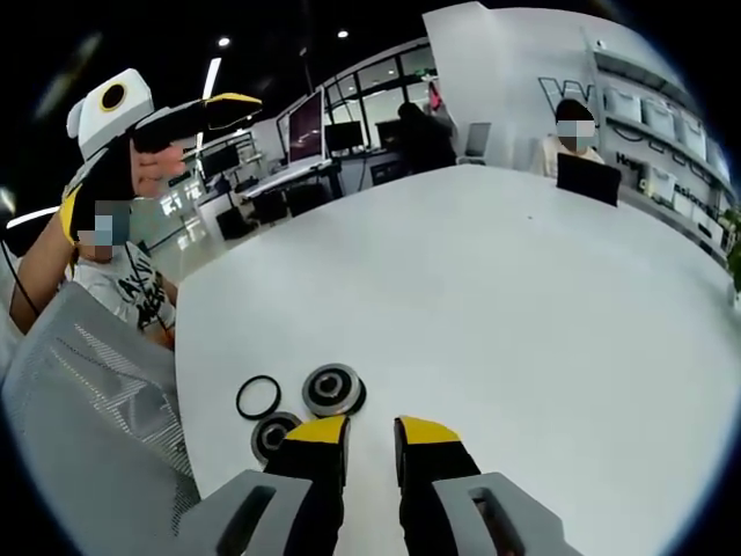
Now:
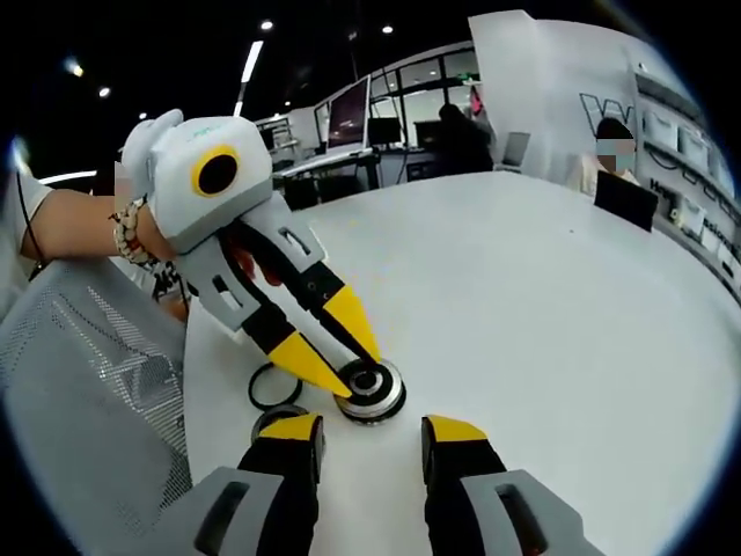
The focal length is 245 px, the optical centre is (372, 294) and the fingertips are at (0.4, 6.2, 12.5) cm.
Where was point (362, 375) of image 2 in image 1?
[327, 379]
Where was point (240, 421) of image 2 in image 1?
[236, 432]
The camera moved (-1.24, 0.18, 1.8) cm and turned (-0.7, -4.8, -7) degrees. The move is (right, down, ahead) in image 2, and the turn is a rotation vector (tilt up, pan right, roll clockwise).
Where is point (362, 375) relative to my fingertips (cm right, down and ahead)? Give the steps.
Same point in image 1: (327, 379)
Lens distortion: too large to triangulate
Estimated depth ≈ 14.1 cm
Right of the camera = (x − centre x) × depth ÷ focal length = (362 − 372) × 14.1 ÷ 245 = -0.6 cm
Down from the camera = (y − centre y) × depth ÷ focal length = (375 − 294) × 14.1 ÷ 245 = 4.7 cm
From the fingertips = (right, down, depth) − fingertips = (-0.6, 4.7, 14.1) − (0.4, 6.2, 12.5) = (-1.0, -1.5, 1.6) cm
Would closing now pinch that exact spot? no
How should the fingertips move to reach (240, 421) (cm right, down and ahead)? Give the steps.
Same point in image 1: (236, 432)
Lens distortion: too large to triangulate
Estimated depth ≈ 13.7 cm
Right of the camera ≈ -9.3 cm
Down from the camera ≈ 8.8 cm
From the fingertips = (right, down, depth) − fingertips = (-9.3, 8.8, 13.7) − (0.4, 6.2, 12.5) = (-9.7, 2.6, 1.2) cm
Would closing now pinch that exact spot? no
